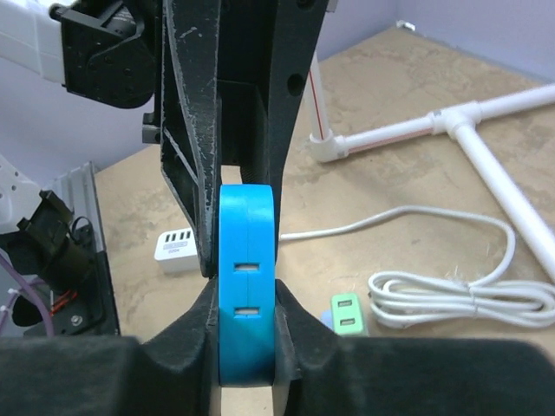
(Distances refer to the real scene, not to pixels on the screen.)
distance from the spot at pixel (502,173) to the spot at pixel (270,279)? Reply in plain English. Straight line: 44.8 cm.
distance from the spot at pixel (349,142) to the spot at pixel (52,141)? Reply in plain English. Straight line: 55.0 cm.
distance from the spot at pixel (375,27) to the spot at pixel (375,302)? Reply in plain English. Straight line: 69.3 cm.
I want to know how far the spot at pixel (205,137) is from the camera. Reply in plain English. Depth: 14.6 cm.
Looking at this photo, would you say the spot at pixel (375,302) is nearer to the camera than the spot at pixel (52,141)? Reply YES or NO. YES
